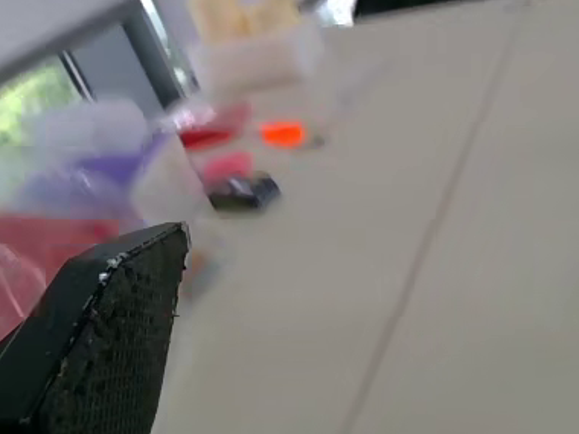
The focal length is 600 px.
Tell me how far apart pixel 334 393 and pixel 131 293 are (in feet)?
0.657

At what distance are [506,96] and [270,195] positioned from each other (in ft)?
0.636

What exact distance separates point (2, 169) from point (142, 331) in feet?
1.090

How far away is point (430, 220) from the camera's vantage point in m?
0.343

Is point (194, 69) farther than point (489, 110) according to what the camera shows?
Yes

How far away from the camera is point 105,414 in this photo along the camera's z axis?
71mm

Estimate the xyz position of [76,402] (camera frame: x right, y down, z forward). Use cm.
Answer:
(-2.2, 1.9, 6.5)

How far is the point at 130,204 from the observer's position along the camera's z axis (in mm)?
352

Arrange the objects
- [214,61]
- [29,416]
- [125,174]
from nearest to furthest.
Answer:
[29,416]
[125,174]
[214,61]

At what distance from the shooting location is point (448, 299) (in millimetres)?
285

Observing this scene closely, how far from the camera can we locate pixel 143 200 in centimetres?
36.4

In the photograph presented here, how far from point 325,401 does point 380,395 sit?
0.080ft

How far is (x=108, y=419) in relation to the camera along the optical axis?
0.072 meters

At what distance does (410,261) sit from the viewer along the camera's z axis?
1.042 feet

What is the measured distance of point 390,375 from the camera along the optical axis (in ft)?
0.854

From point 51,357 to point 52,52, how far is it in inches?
31.74

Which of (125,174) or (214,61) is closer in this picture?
(125,174)

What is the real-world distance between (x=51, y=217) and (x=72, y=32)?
560mm

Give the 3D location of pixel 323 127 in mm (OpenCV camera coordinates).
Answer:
(29, -74, 497)

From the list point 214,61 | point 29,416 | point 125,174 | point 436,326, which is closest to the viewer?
point 29,416

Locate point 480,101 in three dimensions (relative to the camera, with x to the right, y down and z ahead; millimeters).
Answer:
(146, -88, 446)

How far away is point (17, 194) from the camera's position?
0.355m

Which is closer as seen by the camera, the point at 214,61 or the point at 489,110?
the point at 489,110
